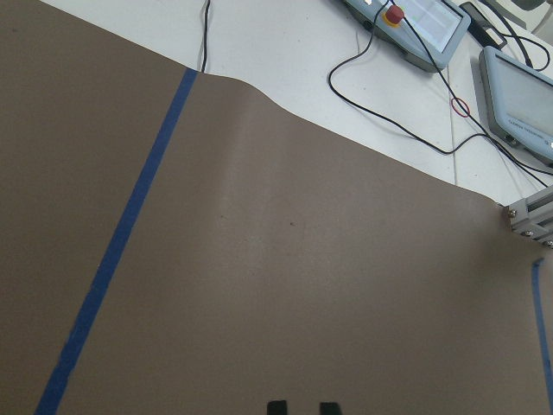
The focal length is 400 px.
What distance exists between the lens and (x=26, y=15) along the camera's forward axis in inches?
12.61

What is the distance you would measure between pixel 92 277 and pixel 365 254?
0.218m

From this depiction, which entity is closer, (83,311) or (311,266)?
(83,311)

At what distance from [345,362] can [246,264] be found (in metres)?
0.104

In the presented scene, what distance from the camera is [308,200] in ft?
1.157

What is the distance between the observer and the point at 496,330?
1.223 feet

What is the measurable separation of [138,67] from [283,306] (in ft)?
0.763

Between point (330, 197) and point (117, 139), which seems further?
point (330, 197)

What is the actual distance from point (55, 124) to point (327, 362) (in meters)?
0.262

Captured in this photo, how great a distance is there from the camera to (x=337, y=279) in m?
0.329

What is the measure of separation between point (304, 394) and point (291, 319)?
51 millimetres

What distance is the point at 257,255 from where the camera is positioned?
0.309 m

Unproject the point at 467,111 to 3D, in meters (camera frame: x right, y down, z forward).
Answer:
(0.335, -0.173, 0.708)

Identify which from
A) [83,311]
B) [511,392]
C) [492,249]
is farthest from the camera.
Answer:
[492,249]

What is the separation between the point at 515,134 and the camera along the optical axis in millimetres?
688

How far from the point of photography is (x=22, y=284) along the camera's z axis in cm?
23.9

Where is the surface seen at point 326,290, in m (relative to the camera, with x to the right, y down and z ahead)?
(0.039, 0.064, 0.320)

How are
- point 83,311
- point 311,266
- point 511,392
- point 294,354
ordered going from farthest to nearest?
point 511,392
point 311,266
point 294,354
point 83,311

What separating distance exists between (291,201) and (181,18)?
34.3 centimetres

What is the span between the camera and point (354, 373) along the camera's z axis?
299 mm

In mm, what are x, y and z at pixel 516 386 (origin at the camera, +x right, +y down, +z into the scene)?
(212, 157, 354)

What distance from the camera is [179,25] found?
20.82 inches

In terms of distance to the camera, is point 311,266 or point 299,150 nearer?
point 311,266
